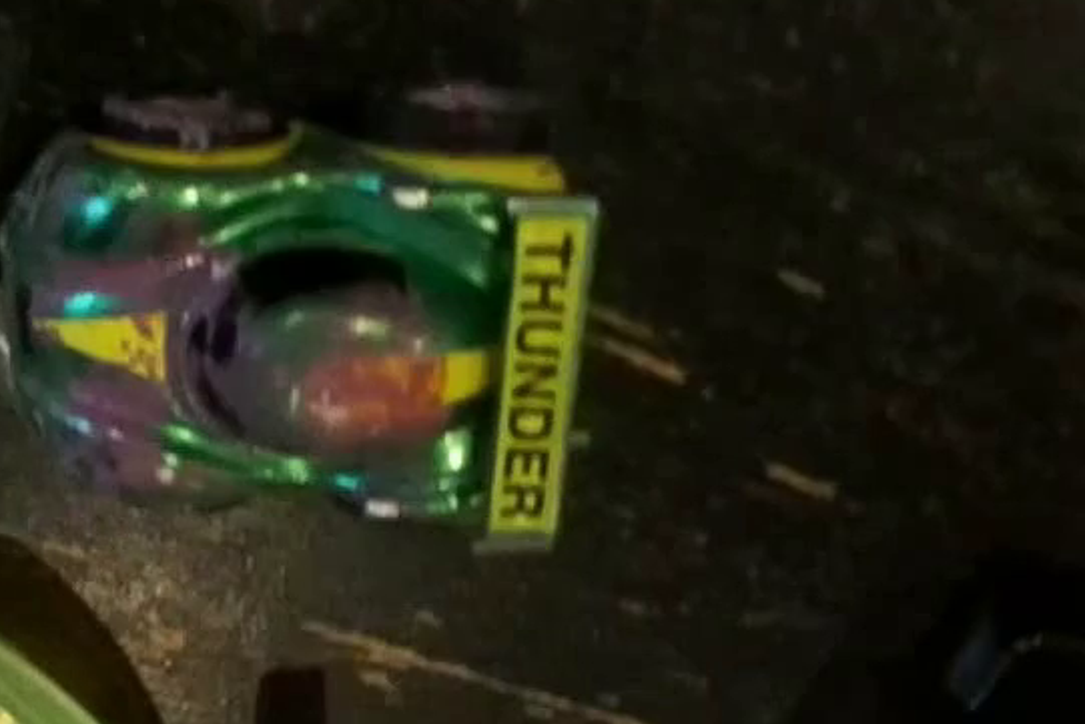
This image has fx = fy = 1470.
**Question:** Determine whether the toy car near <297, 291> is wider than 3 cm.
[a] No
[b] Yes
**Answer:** b

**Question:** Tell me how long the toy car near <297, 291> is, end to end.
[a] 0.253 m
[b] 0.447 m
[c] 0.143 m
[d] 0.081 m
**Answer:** d

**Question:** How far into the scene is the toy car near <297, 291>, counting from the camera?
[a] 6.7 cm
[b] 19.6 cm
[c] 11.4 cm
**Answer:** b

